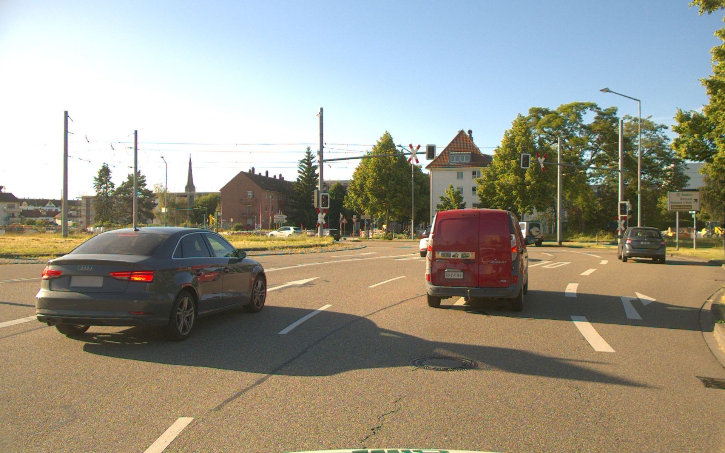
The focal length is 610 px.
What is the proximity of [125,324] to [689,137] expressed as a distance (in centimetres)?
3032

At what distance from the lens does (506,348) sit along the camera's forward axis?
7.73m

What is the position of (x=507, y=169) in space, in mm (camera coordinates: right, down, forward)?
(13539, -4923, 59429)

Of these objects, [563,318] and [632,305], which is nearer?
[563,318]

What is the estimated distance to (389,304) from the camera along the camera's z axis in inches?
458

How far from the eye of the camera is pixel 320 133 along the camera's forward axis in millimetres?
40896

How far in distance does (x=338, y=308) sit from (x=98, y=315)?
5.09 meters

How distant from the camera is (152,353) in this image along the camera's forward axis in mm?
7126

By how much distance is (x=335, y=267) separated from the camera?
1947cm

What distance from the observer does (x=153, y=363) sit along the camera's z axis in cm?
663

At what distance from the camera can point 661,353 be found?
749 cm

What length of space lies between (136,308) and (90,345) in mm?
1280

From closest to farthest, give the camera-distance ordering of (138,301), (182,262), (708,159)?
(138,301) → (182,262) → (708,159)

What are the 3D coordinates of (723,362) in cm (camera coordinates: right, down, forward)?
(411, 154, 706)

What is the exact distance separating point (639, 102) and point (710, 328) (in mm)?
35118

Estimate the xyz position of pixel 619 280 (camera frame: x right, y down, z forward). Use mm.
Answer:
(6883, 1495, 16694)

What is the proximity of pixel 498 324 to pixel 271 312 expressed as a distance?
3.78 m

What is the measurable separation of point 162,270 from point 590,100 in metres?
61.8

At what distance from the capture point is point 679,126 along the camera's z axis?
30482mm

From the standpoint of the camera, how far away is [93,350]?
7197mm

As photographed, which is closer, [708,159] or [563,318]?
[563,318]

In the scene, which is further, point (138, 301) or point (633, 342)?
point (633, 342)

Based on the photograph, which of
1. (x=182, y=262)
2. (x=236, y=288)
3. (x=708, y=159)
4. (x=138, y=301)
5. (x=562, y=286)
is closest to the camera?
(x=138, y=301)
